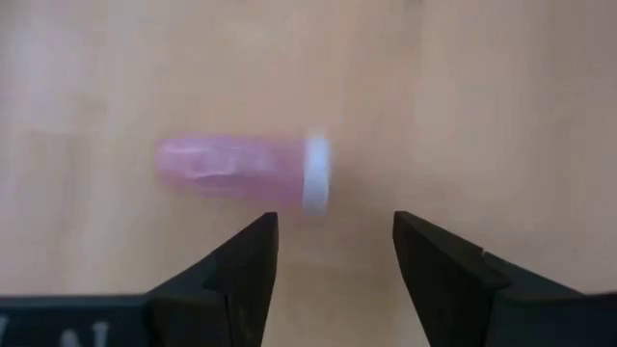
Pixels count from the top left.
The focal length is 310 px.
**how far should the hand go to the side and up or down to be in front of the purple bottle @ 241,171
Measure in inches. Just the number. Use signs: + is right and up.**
(-1.6, 0.4)

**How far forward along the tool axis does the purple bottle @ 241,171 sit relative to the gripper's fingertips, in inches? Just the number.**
1.3

